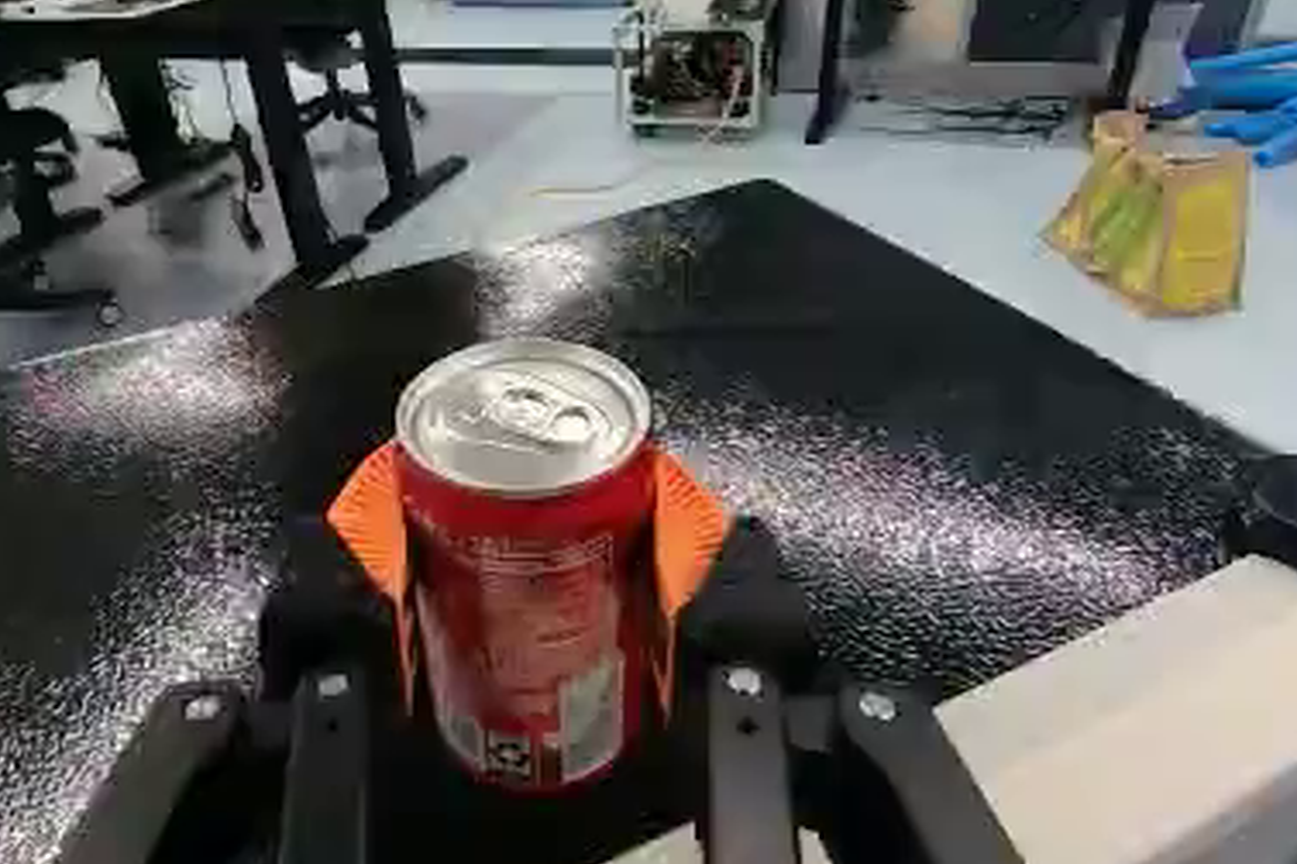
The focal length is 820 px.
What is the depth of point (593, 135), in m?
3.117
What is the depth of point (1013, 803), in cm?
19.7
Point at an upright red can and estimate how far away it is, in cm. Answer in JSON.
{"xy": [534, 607], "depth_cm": 16.7}
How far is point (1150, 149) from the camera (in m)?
1.842
